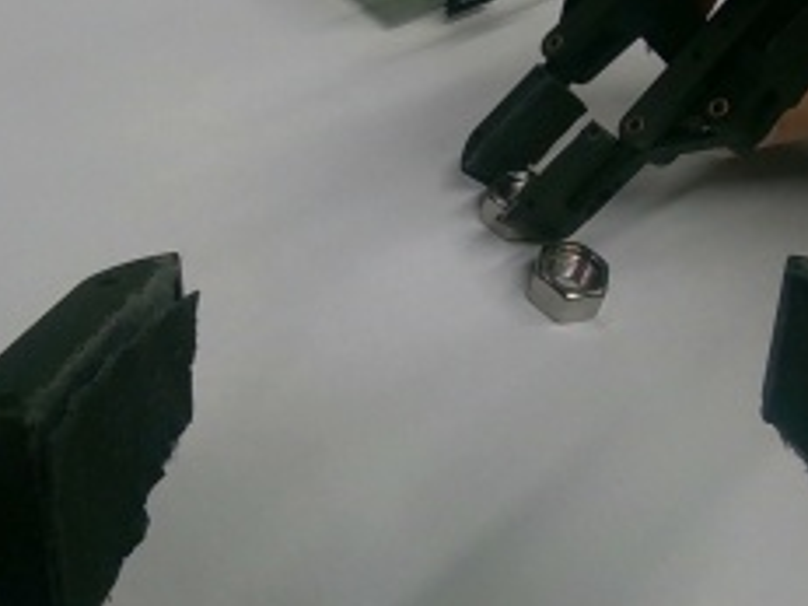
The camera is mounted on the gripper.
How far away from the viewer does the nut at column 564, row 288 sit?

About 22.1 cm

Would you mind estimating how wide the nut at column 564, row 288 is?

About 2.3 cm

